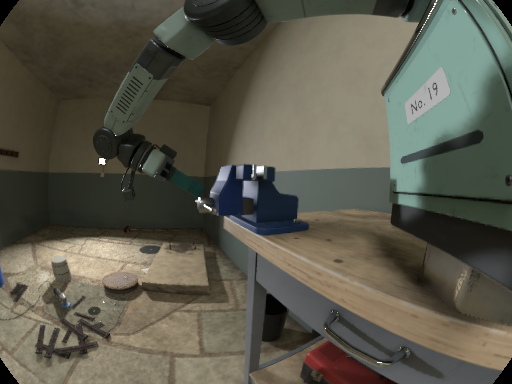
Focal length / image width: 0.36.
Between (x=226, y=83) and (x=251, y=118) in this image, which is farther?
(x=226, y=83)

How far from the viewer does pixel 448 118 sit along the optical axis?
69mm

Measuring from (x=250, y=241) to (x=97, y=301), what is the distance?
5.253 feet

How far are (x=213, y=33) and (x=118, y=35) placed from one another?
2.444 meters

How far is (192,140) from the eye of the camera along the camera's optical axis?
362.0cm

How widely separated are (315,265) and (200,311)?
137.3cm

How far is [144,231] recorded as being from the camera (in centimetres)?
303.0

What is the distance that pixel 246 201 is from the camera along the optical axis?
367 millimetres

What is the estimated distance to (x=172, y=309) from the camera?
1123mm

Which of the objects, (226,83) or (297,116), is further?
(226,83)

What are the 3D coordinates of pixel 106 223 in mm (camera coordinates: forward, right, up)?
(2832, -3039, -640)

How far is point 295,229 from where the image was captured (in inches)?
13.83

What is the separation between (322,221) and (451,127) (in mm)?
430

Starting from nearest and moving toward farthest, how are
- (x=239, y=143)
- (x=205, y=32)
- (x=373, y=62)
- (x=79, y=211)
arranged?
(x=205, y=32) → (x=373, y=62) → (x=239, y=143) → (x=79, y=211)

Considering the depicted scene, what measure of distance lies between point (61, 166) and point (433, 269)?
473.5cm

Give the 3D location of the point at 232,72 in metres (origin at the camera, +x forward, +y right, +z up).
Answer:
(2.391, -0.360, 1.831)

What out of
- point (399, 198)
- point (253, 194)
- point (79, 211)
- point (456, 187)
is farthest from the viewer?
point (79, 211)

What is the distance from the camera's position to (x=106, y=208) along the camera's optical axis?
2829mm

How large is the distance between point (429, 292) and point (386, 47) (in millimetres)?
1048

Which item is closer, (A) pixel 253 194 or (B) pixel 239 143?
(A) pixel 253 194

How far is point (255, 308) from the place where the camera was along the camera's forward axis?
0.467 m

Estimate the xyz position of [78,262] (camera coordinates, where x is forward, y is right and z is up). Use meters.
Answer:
(1.327, -2.097, -0.833)

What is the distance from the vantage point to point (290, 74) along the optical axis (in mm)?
1253
